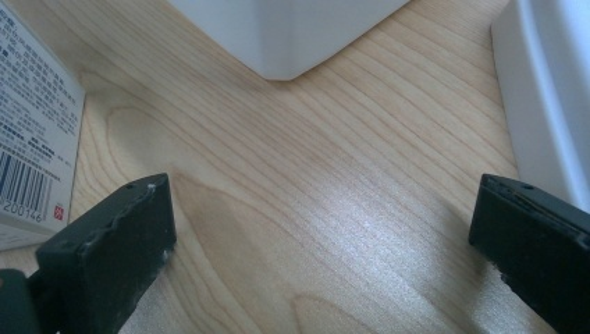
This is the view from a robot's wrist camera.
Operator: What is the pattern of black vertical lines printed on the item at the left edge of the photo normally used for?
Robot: Scanning to identify a product
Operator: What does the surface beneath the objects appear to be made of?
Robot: The surface appears to be made of light-coloured wood or a wood-grain laminate.
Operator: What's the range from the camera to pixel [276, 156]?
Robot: 111 millimetres.
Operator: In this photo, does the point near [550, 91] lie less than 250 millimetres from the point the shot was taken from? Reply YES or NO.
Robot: YES.
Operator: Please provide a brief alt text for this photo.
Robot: Gripper fingers above a tabletop with nearby containers
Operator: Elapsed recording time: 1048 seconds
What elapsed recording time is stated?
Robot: The stated elapsed recording time is 1048 seconds.
